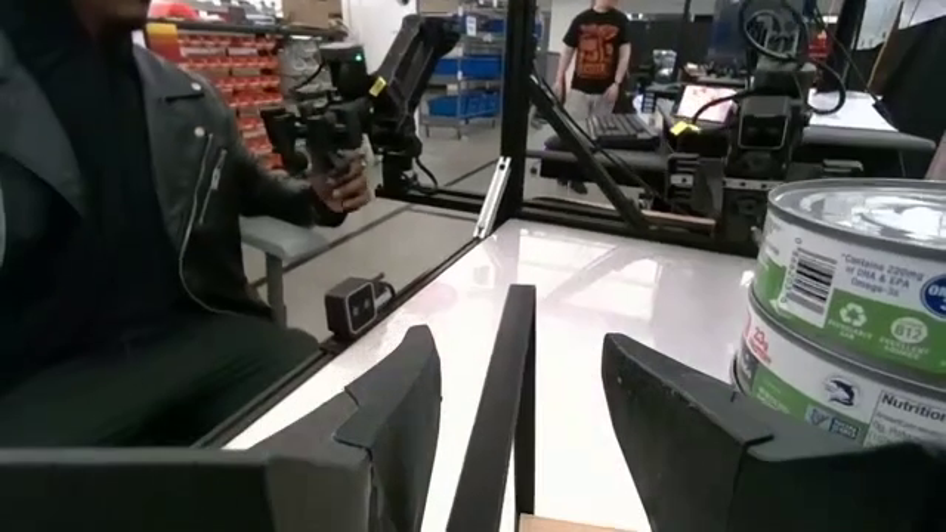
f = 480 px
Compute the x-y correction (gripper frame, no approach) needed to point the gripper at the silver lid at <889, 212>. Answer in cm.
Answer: Move 10.4 cm to the right and 2.4 cm up.
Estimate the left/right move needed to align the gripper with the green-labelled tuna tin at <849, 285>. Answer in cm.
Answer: My estimate is 8.2 cm to the right.
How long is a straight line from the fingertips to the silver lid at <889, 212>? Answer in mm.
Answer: Something like 111 mm.
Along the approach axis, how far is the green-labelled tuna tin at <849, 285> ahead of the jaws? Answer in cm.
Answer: 1.4 cm or so.
